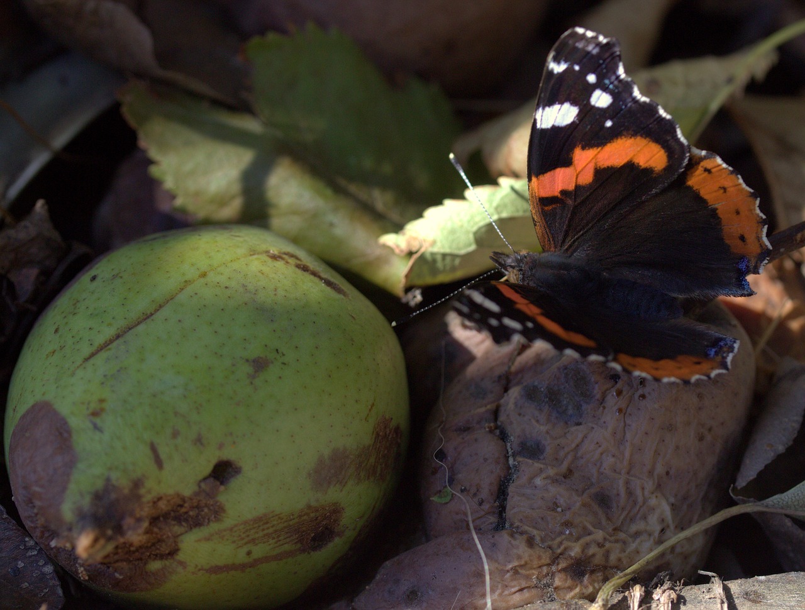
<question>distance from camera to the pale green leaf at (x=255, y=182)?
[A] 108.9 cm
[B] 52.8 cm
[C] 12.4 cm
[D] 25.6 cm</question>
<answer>[C]</answer>
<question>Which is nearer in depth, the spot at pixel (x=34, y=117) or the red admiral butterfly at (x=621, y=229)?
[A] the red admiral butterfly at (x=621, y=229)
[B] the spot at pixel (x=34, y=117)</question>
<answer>[A]</answer>
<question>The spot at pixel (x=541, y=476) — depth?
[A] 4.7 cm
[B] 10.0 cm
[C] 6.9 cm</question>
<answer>[B]</answer>
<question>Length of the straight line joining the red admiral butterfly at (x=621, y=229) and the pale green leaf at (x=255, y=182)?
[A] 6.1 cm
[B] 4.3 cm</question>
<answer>[B]</answer>
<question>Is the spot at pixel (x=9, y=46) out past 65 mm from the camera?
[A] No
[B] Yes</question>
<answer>[B]</answer>
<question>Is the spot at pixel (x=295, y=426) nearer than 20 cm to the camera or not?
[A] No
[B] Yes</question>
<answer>[B]</answer>
